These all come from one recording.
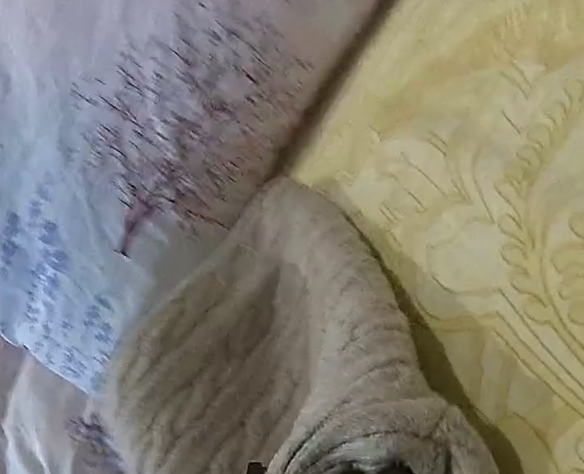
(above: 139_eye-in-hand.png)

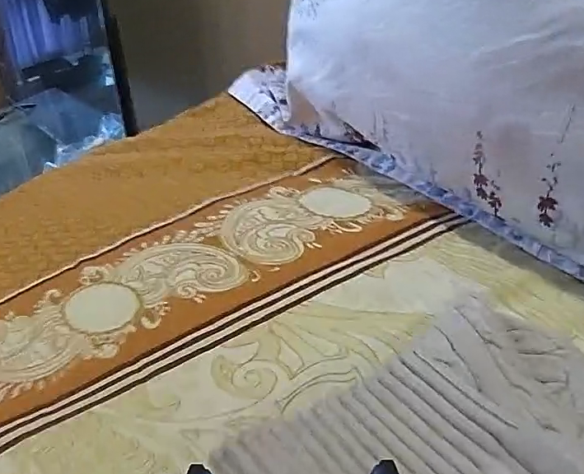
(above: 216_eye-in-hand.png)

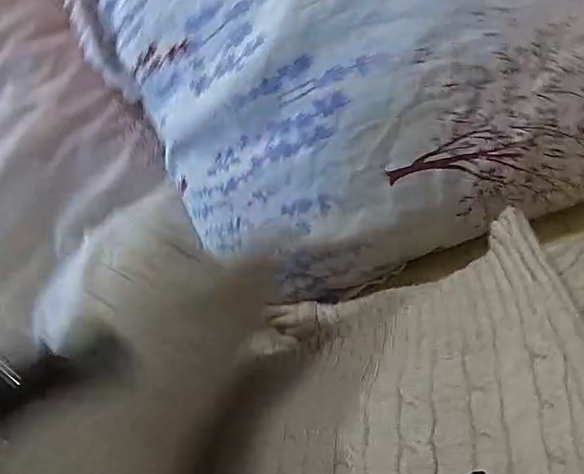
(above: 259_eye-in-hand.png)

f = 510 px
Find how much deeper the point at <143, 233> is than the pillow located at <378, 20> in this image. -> approximately 14.4 cm
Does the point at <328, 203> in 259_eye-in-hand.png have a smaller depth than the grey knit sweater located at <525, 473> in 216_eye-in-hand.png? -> no
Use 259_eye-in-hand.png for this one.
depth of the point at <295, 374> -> approximately 24.5 cm
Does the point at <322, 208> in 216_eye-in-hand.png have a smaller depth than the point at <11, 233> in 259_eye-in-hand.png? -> yes
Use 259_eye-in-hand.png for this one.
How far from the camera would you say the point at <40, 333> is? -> approximately 40.0 cm
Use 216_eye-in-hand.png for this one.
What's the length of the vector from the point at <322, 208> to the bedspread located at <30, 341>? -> approximately 18.0 cm
